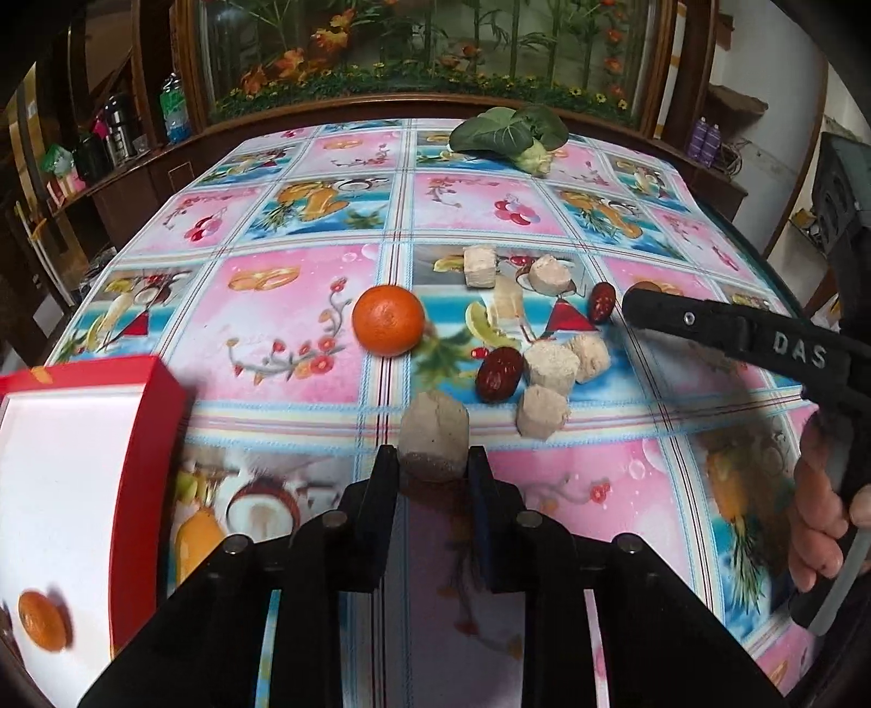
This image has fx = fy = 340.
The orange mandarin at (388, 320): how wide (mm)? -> Maybe 34 mm.
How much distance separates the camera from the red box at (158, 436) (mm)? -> Close to 106 mm.
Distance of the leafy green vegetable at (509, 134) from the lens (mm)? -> I'd estimate 310 mm.
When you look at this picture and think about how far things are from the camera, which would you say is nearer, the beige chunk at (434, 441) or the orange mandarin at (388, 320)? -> Going with the beige chunk.
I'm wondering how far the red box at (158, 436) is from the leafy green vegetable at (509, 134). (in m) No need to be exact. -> It comes to 0.42 m.
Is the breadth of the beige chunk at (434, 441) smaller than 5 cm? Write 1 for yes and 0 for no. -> 1
